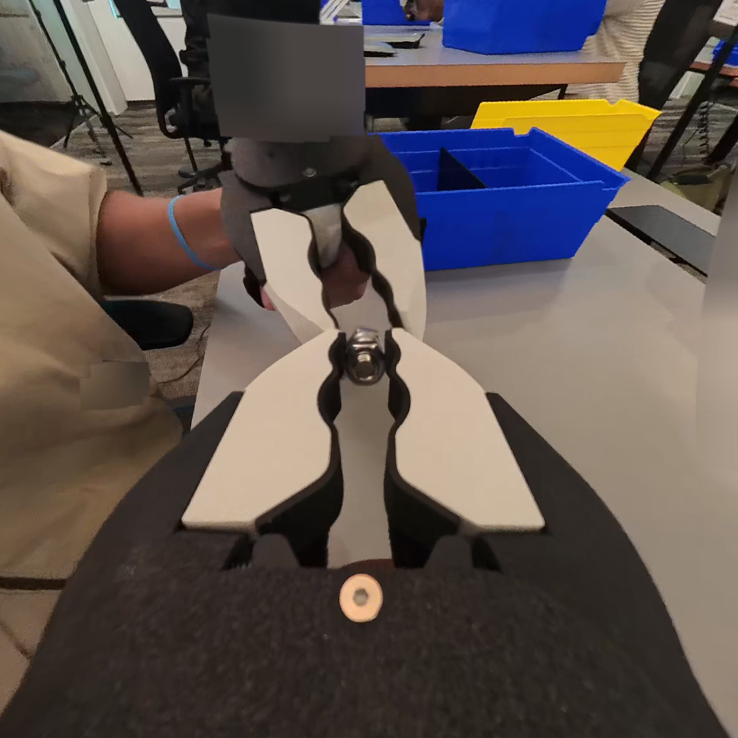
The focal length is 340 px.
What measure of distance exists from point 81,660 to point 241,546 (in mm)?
23

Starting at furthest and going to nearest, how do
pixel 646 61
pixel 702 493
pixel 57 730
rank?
pixel 646 61 → pixel 702 493 → pixel 57 730

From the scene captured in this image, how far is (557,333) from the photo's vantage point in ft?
1.18

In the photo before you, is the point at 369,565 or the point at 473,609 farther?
the point at 369,565

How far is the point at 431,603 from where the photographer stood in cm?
5.0

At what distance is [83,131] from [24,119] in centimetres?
42.3

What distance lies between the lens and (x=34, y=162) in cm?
28.0

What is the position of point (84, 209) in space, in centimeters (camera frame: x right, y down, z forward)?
(-25.5, -14.5, 30.1)

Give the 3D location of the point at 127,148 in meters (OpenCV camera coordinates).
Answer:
(-2.094, -1.930, 2.908)

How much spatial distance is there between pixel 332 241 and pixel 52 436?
25.6 centimetres

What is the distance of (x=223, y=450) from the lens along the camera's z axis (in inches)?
3.03

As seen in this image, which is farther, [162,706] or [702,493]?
[702,493]

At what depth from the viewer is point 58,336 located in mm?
264

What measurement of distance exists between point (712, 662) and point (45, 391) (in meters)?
0.44

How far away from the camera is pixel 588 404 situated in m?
0.30

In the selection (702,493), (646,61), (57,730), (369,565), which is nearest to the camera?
(57,730)

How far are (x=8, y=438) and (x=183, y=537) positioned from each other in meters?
0.27

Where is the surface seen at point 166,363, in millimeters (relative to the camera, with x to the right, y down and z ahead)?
(-774, -29, 1306)

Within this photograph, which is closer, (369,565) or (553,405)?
(369,565)

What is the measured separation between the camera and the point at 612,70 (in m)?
0.66

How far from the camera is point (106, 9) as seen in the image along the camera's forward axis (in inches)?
127.60

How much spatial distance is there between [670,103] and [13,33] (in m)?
6.66

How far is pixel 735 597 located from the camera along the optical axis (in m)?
0.21
